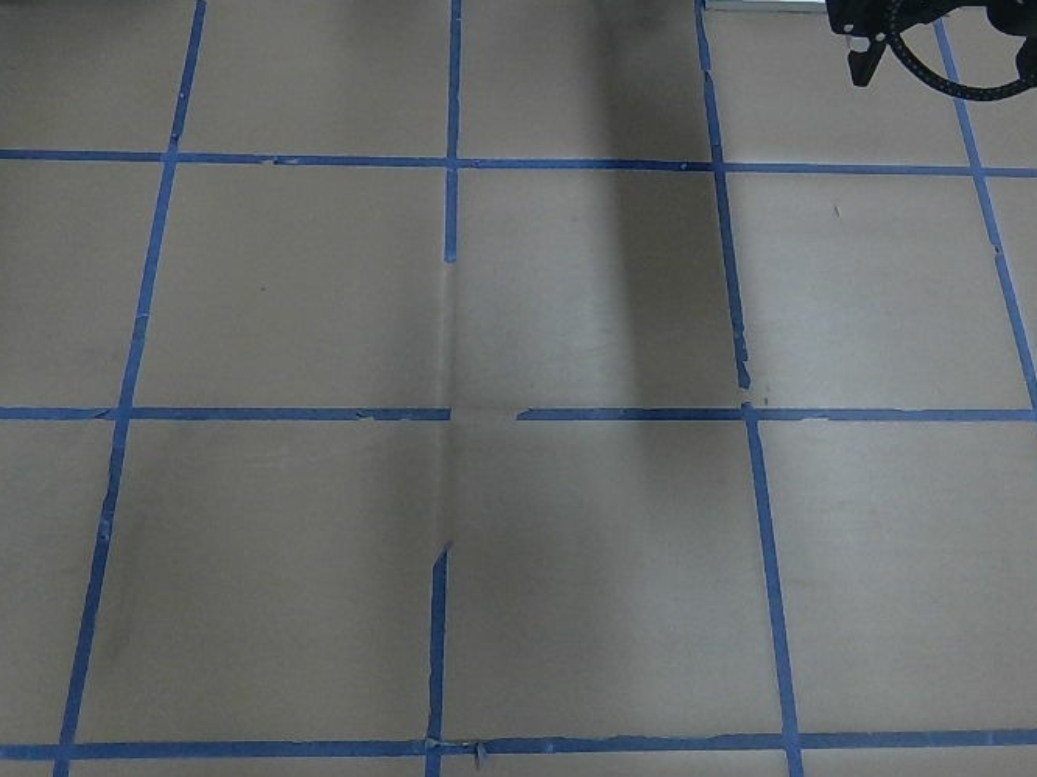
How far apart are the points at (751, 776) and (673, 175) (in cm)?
49.1
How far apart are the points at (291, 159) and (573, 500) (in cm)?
39.2
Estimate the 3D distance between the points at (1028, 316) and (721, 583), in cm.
35.8
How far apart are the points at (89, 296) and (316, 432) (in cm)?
22.9
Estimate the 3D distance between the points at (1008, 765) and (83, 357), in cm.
74.4
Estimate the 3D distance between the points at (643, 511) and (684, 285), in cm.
19.9
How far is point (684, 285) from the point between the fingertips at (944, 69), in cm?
37.4
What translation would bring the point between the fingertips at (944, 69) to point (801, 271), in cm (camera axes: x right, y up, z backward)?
1.0, -11.5, -35.6
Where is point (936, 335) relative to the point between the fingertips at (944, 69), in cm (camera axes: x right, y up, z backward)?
11.6, -16.7, -32.4
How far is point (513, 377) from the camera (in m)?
0.871
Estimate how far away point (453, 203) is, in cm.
95.0
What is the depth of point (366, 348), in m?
0.874
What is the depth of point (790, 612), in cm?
78.9
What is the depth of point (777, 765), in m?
0.739
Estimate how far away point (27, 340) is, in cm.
86.8
